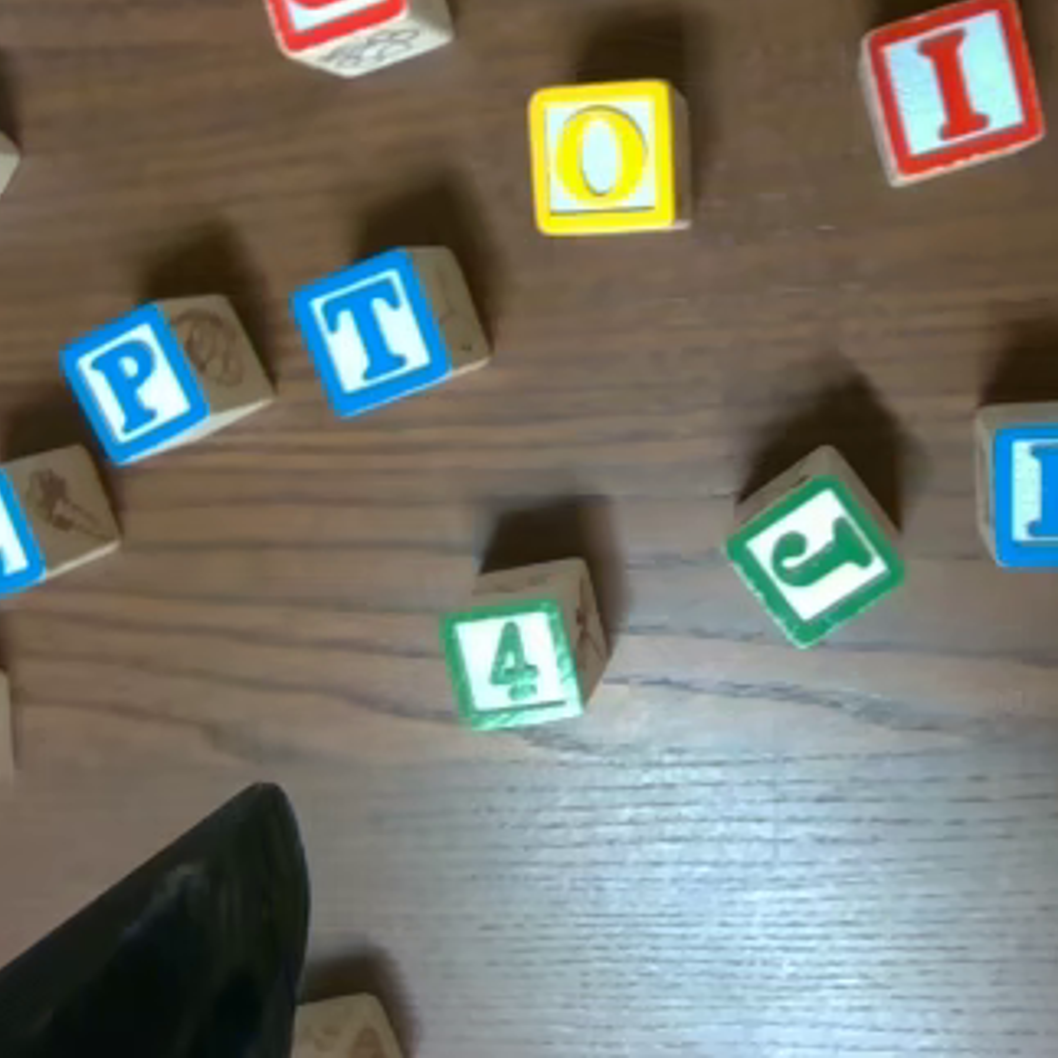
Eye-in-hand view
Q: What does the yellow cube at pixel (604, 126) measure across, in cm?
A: Approximately 3.2 centimeters.
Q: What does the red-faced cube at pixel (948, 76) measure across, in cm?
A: Approximately 3.2 centimeters.
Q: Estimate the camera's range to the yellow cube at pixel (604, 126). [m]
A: Close to 0.220 meters.
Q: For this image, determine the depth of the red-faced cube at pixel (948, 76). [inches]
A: Close to 8.2 inches.
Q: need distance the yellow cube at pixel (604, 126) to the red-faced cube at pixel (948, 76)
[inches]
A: Approximately 2.7 inches.
